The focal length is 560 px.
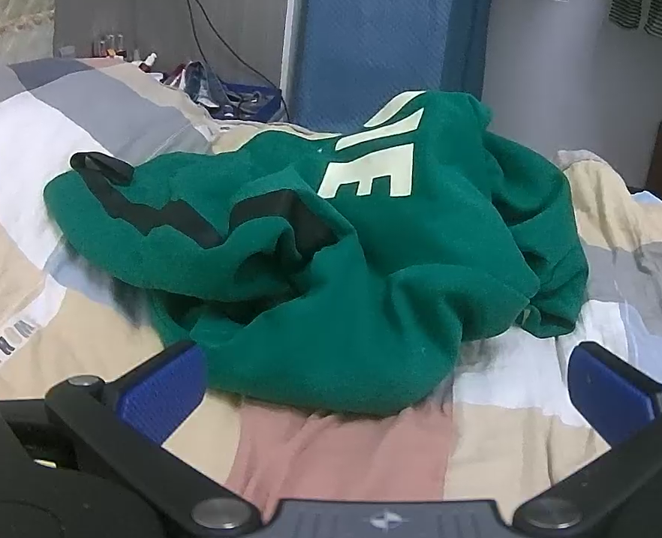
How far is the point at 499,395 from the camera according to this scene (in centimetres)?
45.2

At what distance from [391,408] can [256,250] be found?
0.510 feet

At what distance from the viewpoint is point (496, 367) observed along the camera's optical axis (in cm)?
48.6

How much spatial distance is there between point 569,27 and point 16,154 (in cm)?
222.0

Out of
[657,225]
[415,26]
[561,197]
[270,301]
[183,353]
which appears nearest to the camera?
[183,353]

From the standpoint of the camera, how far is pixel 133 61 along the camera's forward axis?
53.97 inches

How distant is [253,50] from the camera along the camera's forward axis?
1.399 m

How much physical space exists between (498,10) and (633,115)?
31.33 inches

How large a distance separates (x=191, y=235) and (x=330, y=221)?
116 millimetres

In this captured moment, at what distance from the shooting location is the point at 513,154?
1.815 feet

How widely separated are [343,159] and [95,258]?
0.271 metres

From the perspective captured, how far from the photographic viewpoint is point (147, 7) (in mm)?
1360

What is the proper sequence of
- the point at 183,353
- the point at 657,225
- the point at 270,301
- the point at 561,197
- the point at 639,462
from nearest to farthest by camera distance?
the point at 639,462 < the point at 183,353 < the point at 270,301 < the point at 561,197 < the point at 657,225

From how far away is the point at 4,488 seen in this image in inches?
2.41

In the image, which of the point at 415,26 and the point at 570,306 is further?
the point at 415,26

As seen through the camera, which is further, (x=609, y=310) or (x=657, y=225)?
(x=657, y=225)

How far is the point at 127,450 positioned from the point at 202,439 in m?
0.327

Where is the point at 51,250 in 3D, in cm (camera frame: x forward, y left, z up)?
(53.5, 29.2, 1.4)

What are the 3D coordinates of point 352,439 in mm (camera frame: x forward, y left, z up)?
(401, -14, -125)

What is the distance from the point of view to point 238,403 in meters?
0.416

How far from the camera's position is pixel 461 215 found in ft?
1.525

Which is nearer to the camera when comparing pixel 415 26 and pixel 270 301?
pixel 270 301

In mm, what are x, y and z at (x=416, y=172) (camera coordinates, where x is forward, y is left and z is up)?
(492, -75, 86)
